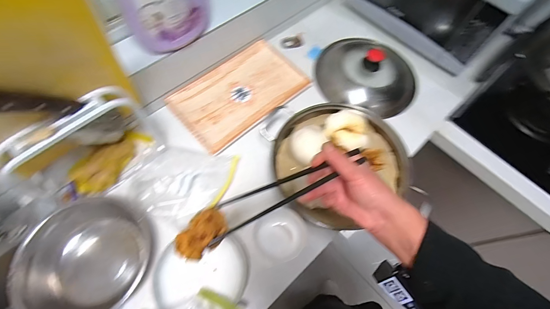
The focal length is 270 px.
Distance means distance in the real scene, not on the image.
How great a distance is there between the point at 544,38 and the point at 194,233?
2.935 ft

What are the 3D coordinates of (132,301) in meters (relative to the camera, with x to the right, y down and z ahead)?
(-0.279, 0.288, 0.530)

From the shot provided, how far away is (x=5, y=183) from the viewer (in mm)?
427

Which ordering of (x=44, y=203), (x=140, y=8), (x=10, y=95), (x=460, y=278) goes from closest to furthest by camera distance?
(x=460, y=278) < (x=10, y=95) < (x=140, y=8) < (x=44, y=203)

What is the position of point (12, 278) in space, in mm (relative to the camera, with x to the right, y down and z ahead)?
(-462, 218, 475)

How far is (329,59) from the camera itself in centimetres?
82.8

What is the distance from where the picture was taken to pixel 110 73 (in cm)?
47.3

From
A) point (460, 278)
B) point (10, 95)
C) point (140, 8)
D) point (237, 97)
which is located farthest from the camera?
point (237, 97)

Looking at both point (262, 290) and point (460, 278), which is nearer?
point (460, 278)

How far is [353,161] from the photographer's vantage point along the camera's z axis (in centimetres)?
34.7

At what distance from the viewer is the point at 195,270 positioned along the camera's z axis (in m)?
0.54

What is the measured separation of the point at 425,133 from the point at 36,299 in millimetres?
958

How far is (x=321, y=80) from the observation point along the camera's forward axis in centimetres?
79.3

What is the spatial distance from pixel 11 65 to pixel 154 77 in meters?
0.38

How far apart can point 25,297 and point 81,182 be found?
218 millimetres

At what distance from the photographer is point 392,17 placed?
848 mm

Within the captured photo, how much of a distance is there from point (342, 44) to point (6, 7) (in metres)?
0.78

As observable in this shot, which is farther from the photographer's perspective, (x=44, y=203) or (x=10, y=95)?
(x=44, y=203)

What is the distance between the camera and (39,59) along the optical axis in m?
0.35

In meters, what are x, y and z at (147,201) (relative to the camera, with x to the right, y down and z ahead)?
(-0.285, 0.104, 0.602)

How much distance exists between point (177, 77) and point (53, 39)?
1.309 ft

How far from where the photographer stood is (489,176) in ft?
2.35

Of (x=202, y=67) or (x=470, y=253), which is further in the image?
(x=202, y=67)
